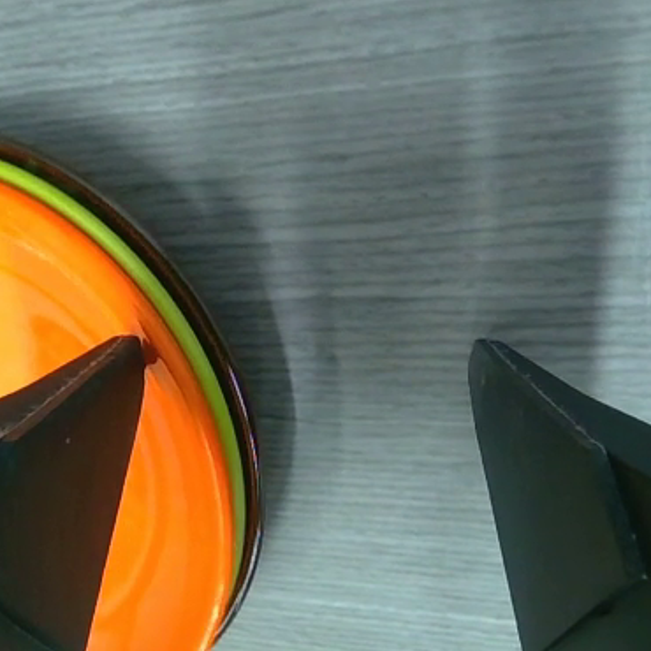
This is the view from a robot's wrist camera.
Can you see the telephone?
no

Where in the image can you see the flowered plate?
not in frame

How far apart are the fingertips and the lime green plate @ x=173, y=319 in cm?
2.9 cm

